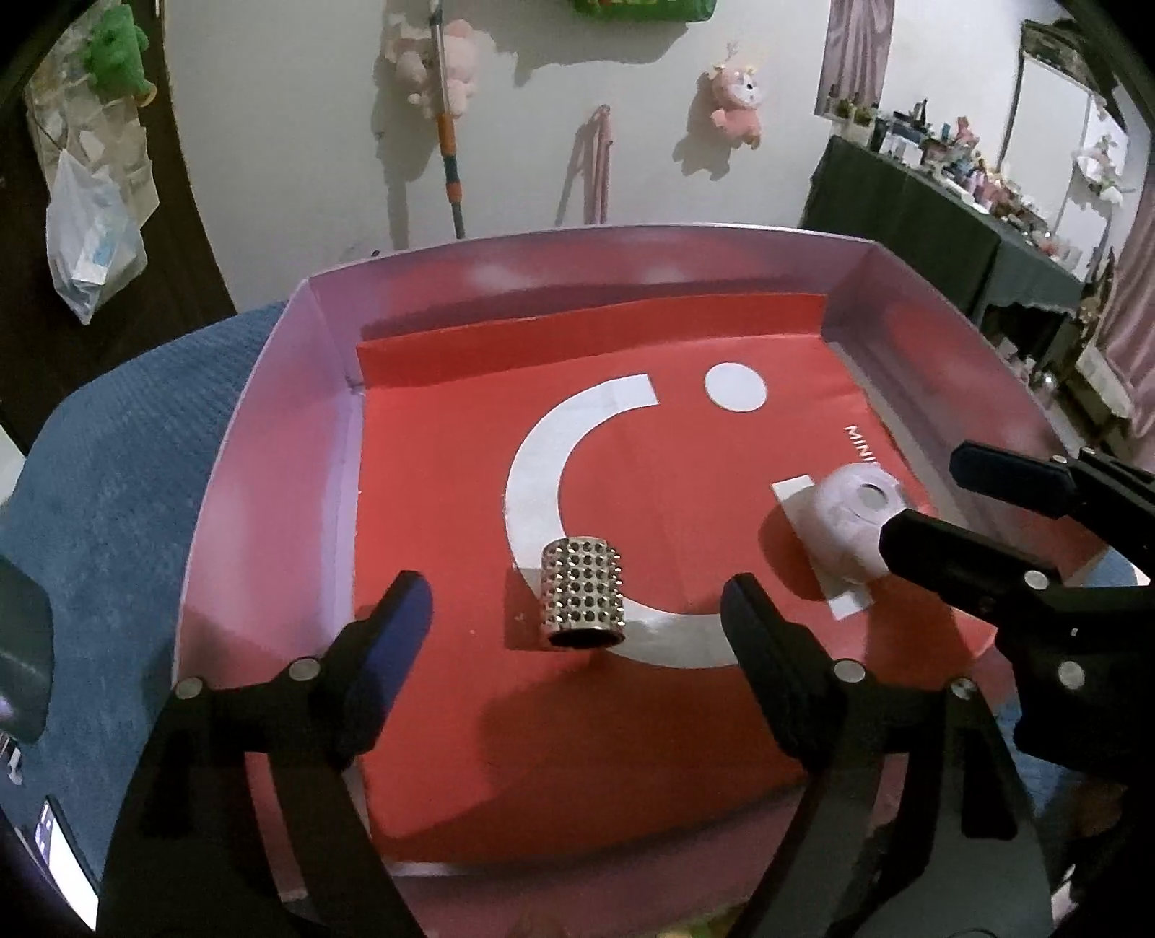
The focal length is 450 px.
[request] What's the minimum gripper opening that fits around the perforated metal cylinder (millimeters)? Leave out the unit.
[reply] 24
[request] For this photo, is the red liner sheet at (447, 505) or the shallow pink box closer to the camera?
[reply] shallow pink box
